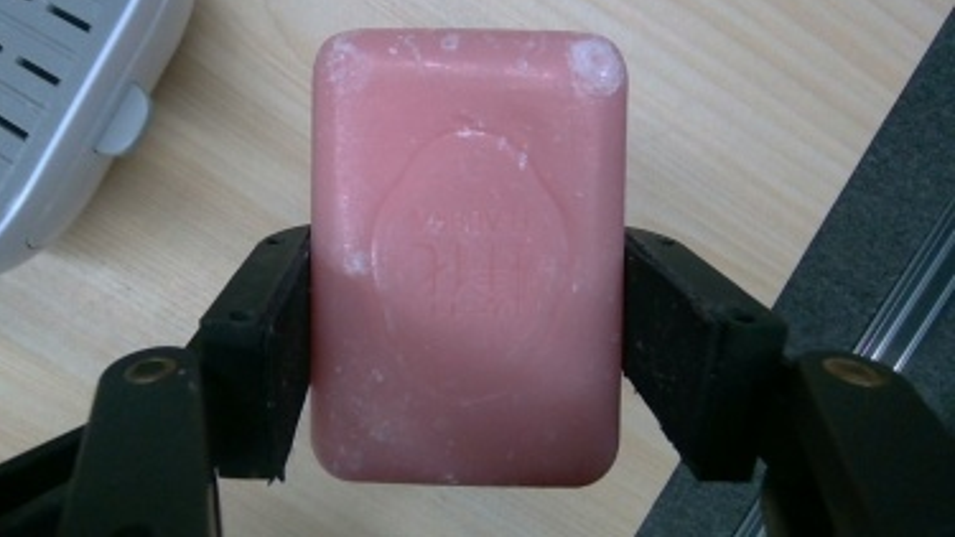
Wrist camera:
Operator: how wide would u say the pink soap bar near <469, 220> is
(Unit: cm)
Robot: About 5.0 cm, judging by the image.
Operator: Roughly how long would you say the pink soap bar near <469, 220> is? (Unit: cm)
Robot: Somewhere around 7.2 cm.
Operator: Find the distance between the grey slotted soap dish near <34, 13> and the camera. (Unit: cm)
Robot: The grey slotted soap dish near <34, 13> sits about 15.0 cm away.
